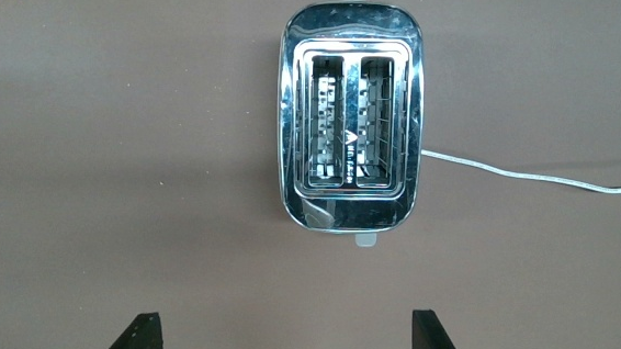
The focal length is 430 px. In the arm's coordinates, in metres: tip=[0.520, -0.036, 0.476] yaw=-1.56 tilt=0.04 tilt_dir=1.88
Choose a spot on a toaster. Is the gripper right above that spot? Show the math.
Toaster: pixel (348, 130)
Spot straight below the gripper: (312, 181)
Offset right in the picture ≈ 0.040 m
Offset up in the picture ≈ 0.058 m
Picture right, in the arm's axes = (cos(yaw), sin(yaw)) = (cos(-1.56), sin(-1.56)) = (0.011, -1.000)
Picture up, in the arm's axes = (-sin(yaw), cos(yaw)) = (1.000, 0.011)
Move = offset right * picture right + offset up * picture up = 0.040 * (0.011, -1.000) + 0.058 * (1.000, 0.011) = (0.058, -0.039) m
Goal = tip + move = (0.520, -0.036) + (0.058, -0.039) = (0.578, -0.075) m
Length of the move = sqrt(0.058^2 + (-0.039)^2) = 0.070 m
Lined up (within 0.02 m)? 0.070 >= 0.02, so no
